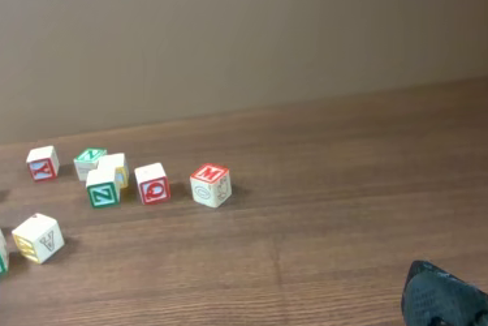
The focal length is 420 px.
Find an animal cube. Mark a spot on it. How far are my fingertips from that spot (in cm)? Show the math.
Where the fingertips would meet: pixel (199, 280), depth ≈ 9.5 cm
Animal cube: pixel (38, 235), depth ≈ 38.1 cm
Ahead = object depth − fingertip depth = 38.1 − 9.5 = 28.6 cm
Right of the fingertips ≈ -14.7 cm
Down from the fingertips ≈ 6.5 cm
Total distance = √(ahead² + right² + down²) = √(28.6² + (-14.7)² + 6.5²) = 32.8 cm
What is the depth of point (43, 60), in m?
0.596
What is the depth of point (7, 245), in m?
0.418
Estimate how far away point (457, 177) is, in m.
0.420
